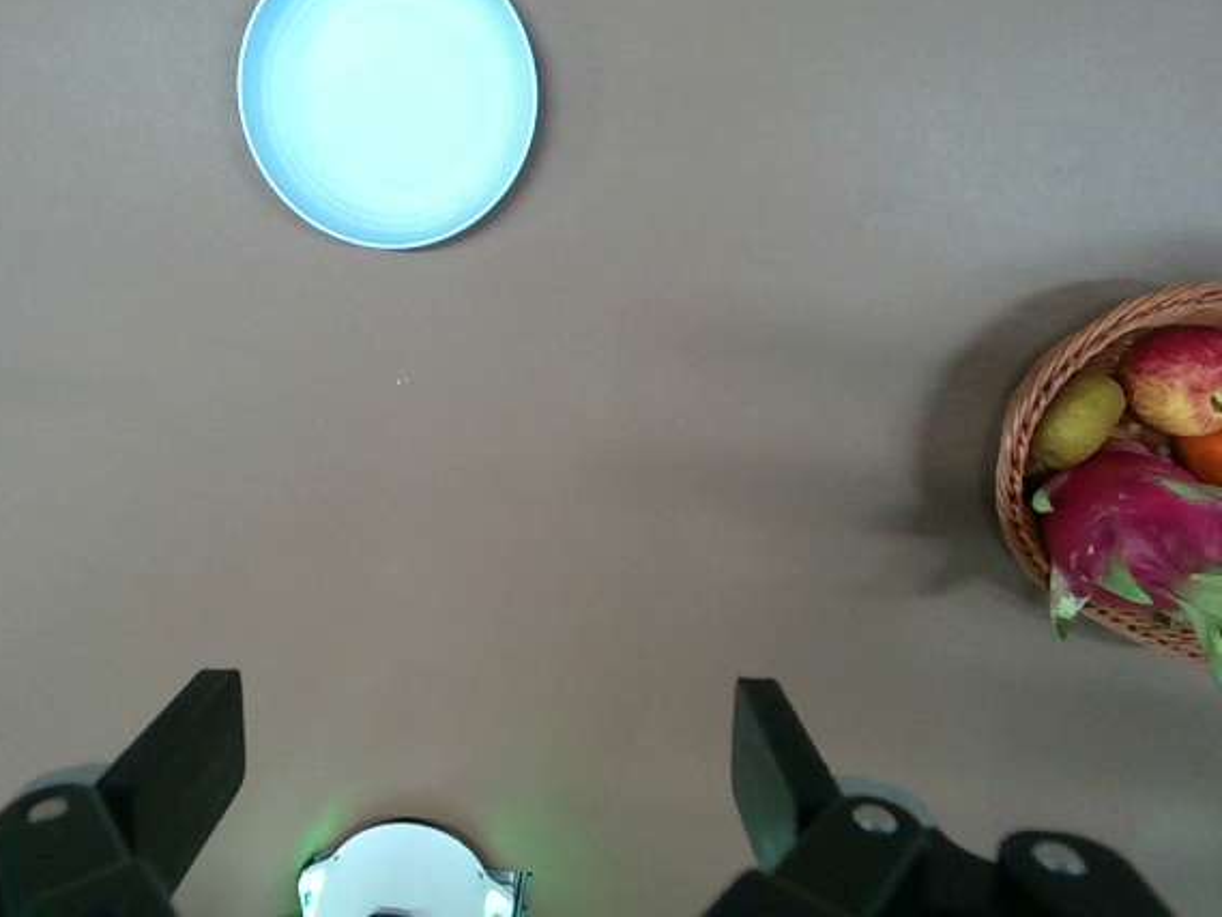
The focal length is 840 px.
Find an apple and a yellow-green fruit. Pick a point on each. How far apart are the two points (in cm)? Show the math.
Apple: at (1171, 368), depth ≈ 53.9 cm
Yellow-green fruit: at (1085, 411), depth ≈ 54.9 cm
Difference in the image plane ≈ 5.7 cm
Depth difference = 54.9 - 53.9 = 1.0 cm
Total distance = sqrt(difference in the image plane^2 + depth difference^2) = sqrt(5.7^2 + 1.0^2) = 5.8 cm
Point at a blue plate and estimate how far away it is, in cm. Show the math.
Location: (389, 95)
Edges: (239, 90), (535, 90)
Size in the image = 535 - 239 = 296 px
Actual size ≈ 19.4 cm
Distance = focal length * actual size / size in the image = 840 * 19.4 / 296 = 55.1 cm
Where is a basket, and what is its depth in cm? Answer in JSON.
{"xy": [1089, 348], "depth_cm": 53.7}
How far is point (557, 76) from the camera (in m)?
0.560
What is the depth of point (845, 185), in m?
0.576
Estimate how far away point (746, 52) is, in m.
0.555
